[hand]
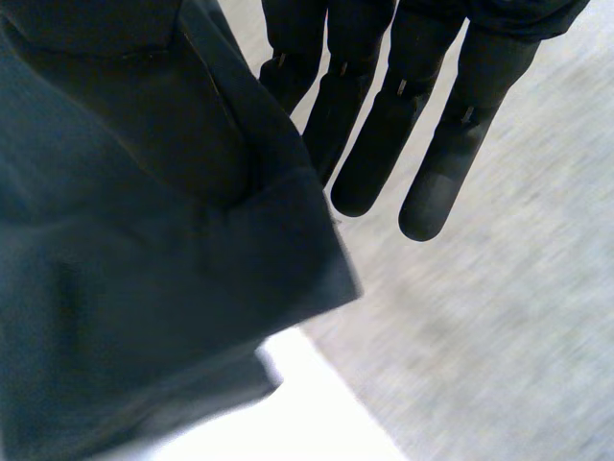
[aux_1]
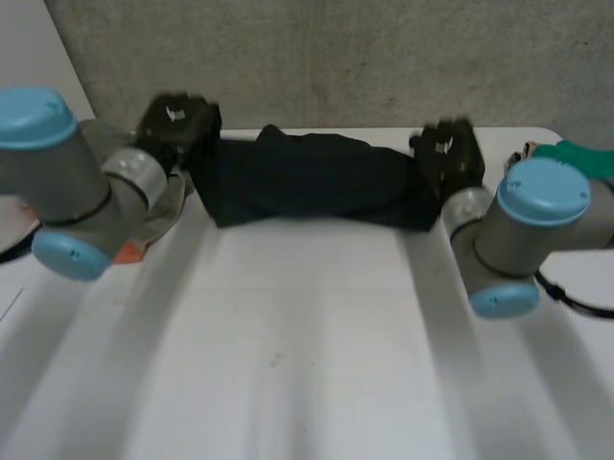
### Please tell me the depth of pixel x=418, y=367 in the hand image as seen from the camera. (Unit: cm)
52.7 cm

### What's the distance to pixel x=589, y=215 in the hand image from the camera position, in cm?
48.7 cm

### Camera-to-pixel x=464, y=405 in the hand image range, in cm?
51.4 cm

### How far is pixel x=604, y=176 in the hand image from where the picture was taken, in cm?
48.4 cm

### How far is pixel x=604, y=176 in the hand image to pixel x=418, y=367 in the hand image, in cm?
35.0 cm

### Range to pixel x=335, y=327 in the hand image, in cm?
54.7 cm

